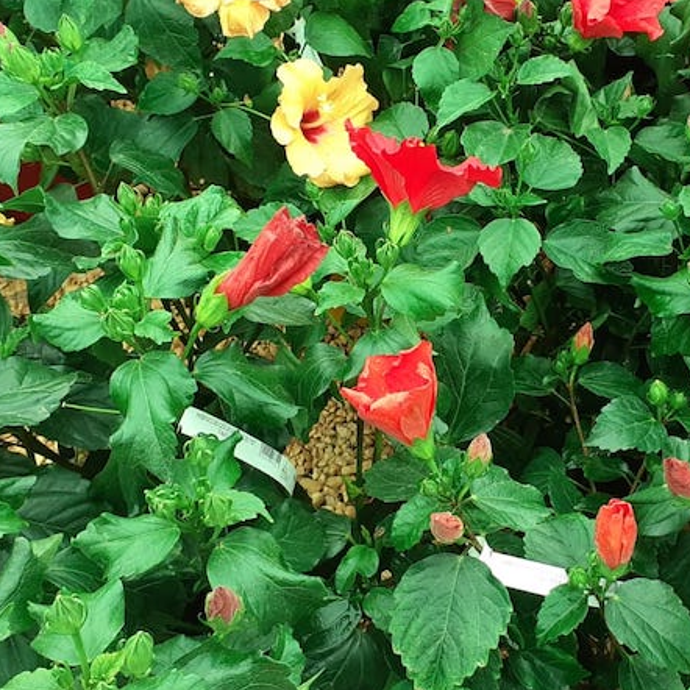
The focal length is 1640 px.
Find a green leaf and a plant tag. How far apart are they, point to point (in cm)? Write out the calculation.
Green leaf: at (447, 620), depth ≈ 94.1 cm
Plant tag: at (522, 572), depth ≈ 97.9 cm
Gap in the image plane ≈ 4.9 cm
Depth gap = 97.9 - 94.1 = 3.8 cm
Distance = sqrt(gap in the image plane^2 + depth gap^2) = sqrt(4.9^2 + 3.8^2) = 6.2 cm
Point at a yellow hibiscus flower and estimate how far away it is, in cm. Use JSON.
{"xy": [322, 120], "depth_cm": 115.9}
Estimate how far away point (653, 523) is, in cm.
105.4
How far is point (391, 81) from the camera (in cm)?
126.8
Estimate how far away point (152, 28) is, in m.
1.189
